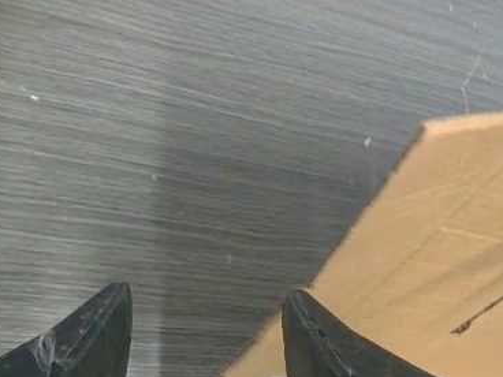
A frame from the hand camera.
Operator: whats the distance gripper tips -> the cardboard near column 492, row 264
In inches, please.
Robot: about 4.5in
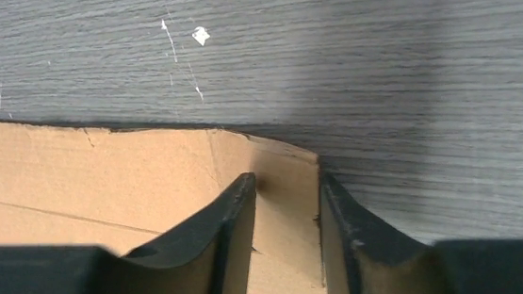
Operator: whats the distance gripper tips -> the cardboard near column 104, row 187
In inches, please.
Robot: about 4.5in
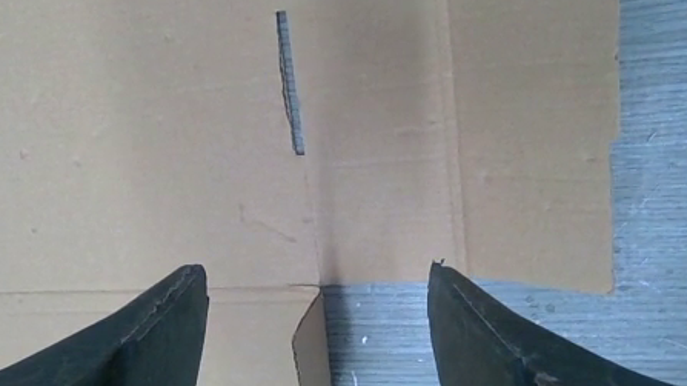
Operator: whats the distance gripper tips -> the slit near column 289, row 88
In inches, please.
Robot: about 4.9in
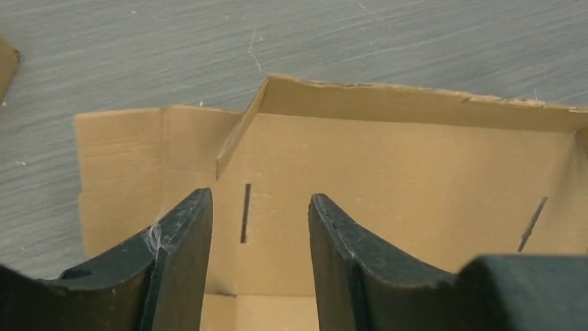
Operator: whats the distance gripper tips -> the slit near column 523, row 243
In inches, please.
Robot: about 12.9in
